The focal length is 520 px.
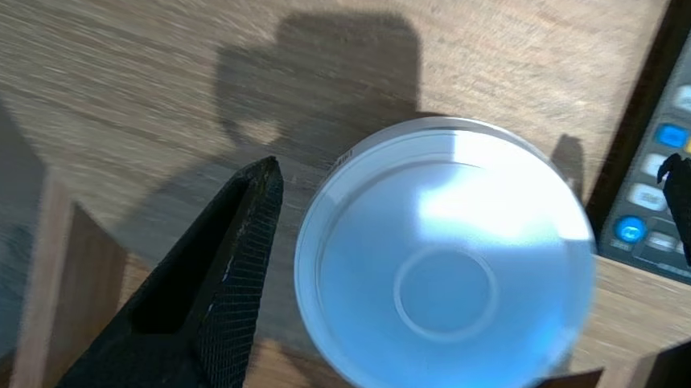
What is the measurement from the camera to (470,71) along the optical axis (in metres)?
0.19

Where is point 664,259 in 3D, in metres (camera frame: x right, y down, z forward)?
(0.115, 0.024, 0.178)

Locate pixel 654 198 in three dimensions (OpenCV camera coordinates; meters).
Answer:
(0.109, 0.002, 0.174)

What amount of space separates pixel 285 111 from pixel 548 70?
0.10 meters

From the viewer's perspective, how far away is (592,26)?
0.591 ft

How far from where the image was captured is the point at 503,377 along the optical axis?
15.2cm

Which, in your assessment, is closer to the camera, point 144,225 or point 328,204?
point 328,204

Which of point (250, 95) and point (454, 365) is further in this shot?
point (250, 95)

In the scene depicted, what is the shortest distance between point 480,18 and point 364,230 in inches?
3.61

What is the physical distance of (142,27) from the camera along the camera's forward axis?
20.8 cm

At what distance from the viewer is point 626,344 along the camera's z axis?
194mm

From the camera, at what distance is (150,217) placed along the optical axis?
0.754 ft

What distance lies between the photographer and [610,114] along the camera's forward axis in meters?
0.19

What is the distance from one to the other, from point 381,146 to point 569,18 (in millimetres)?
91

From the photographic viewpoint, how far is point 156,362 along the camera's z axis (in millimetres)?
71

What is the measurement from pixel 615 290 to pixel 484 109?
0.09 metres

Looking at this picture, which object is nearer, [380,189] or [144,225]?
[380,189]

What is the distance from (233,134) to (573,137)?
0.440 ft

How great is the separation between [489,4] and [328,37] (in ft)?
0.20

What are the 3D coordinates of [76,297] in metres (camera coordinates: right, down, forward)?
(-0.134, 0.052, 0.280)

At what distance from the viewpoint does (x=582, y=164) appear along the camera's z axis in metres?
0.19
